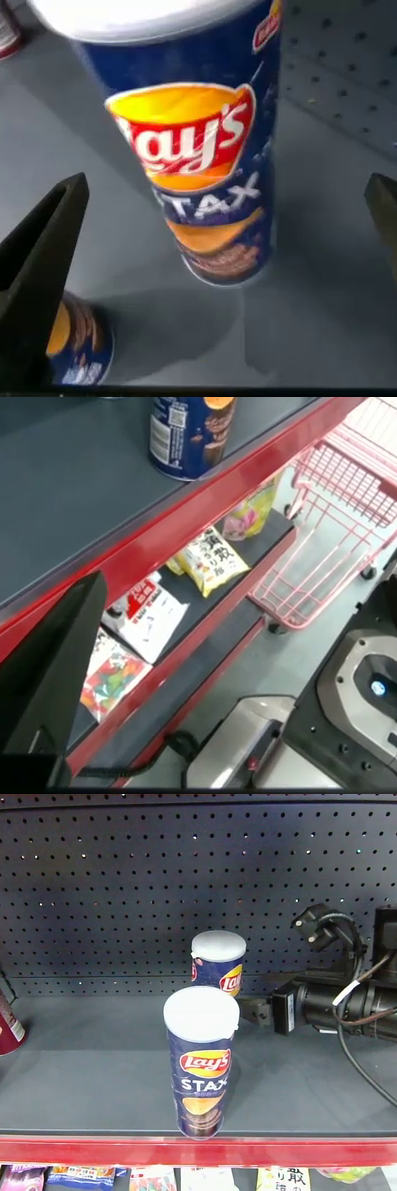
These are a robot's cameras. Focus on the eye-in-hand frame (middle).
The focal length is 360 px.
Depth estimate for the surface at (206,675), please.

Somewhere near 109.9 cm.

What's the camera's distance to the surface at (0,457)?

Roughly 30.2 cm.

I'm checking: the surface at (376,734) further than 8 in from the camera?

Yep

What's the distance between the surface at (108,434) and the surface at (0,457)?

I get 9.2 cm.

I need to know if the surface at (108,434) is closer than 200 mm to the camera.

Nope

